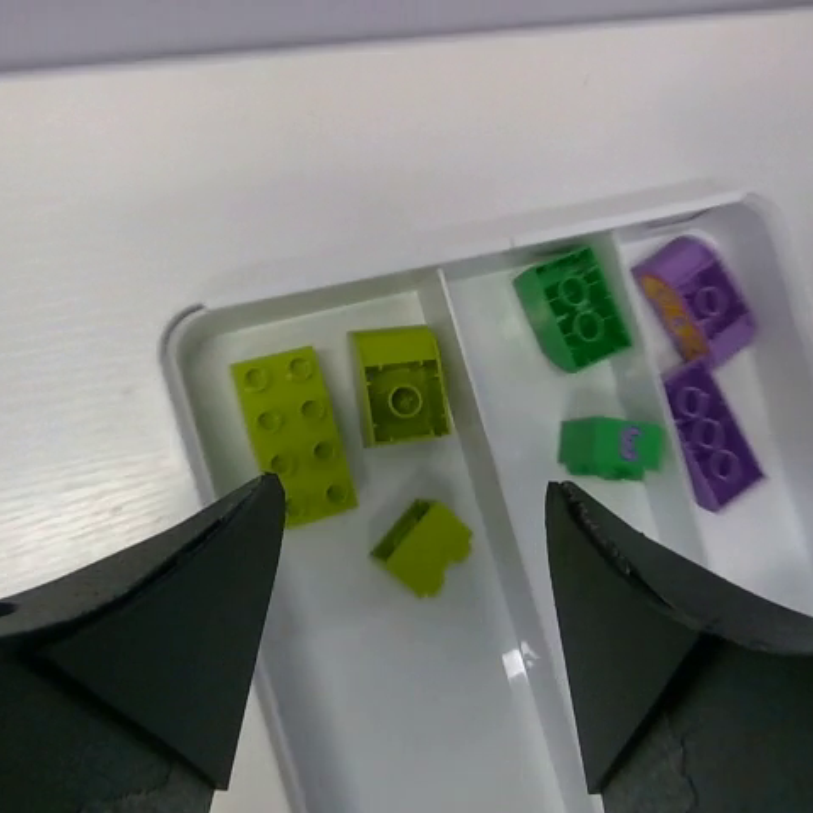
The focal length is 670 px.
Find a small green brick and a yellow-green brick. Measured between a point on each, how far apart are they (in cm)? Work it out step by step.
Small green brick: pixel (605, 448), depth: about 26.6 cm
Yellow-green brick: pixel (296, 442), depth: about 24.4 cm
Gap in the image plane: about 11.9 cm
Depth gap = 26.6 - 24.4 = 2.2 cm
Distance = sqrt(gap in the image plane^2 + depth gap^2) = sqrt(11.9^2 + 2.2^2) = 12.1 cm
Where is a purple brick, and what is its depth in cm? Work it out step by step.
Location: (722, 465)
Edge pixels: (672, 371), (734, 496)
Apparent size = sqrt((734 - 672)^2 + (496 - 371)^2) = 140 px
True size: about 6.3 cm
Depth = focal length * true size / apparent size = 670 * 6.3 / 140 = 30.1 cm
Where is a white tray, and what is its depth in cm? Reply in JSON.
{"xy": [409, 705], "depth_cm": 26.6}
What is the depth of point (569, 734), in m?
0.277
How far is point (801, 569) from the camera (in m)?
0.326
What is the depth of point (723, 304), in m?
0.302
